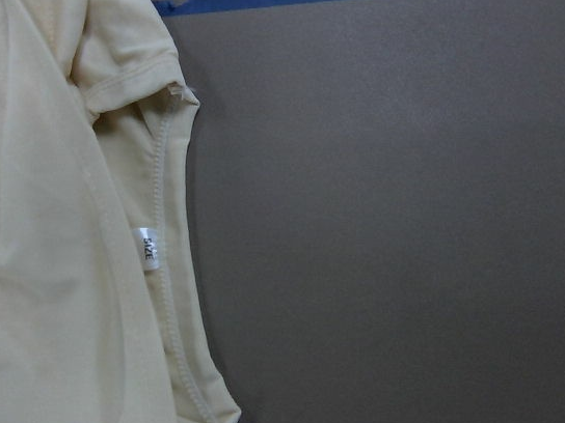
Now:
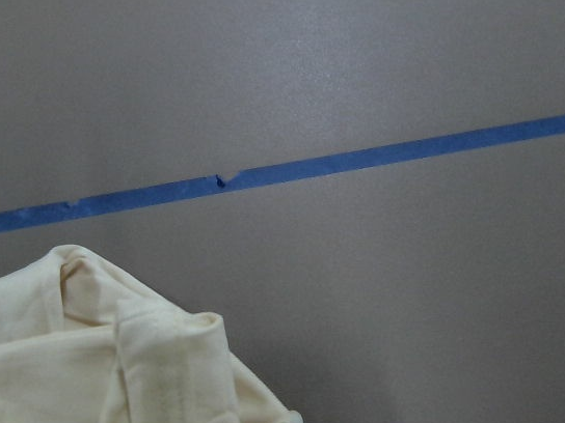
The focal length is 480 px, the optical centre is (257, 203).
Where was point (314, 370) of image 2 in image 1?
[223, 174]
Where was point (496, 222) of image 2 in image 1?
[427, 64]
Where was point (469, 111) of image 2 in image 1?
out of view
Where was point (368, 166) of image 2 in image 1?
[311, 2]
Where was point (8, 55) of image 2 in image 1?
out of view
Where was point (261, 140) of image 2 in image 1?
out of view
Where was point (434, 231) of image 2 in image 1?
[362, 67]
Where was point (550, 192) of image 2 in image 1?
[491, 40]
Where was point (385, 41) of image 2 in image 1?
out of view
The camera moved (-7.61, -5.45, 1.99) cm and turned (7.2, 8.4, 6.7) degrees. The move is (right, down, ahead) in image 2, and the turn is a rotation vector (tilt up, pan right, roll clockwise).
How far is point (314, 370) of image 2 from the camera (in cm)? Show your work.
Same point in image 1: (223, 174)
Lens distortion: small
Corrected for the turn = (223, 174) rotated by (-7.2, -8.4, -6.7) degrees = (151, 243)
Shift in x = 151 - 314 = -163 px
Pixels from centre = 151 - 257 = -106 px
Depth = (focal length * move right - pixels from centre * move ahead) / shift = (480 * (-7.61) - (-106) * 1.99) / (-163) = (-3652.8 - (-210.94)) / (-163) = -3441.86 / (-163) = 21.1 cm
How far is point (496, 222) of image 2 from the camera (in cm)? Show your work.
Same point in image 1: (427, 64)
Lens distortion: small
Corrected for the turn = (427, 64) rotated by (-7.2, -8.4, -6.7) degrees = (335, 118)
Shift in x = 335 - 496 = -161 px
Pixels from centre = 335 - 257 = 78 px
Depth = (focal length * move right - pixels from centre * move ahead) / shift = (480 * (-7.61) - 78 * 1.99) / (-161) = (-3652.8 - 155.22) / (-161) = -3808.02 / (-161) = 23.7 cm
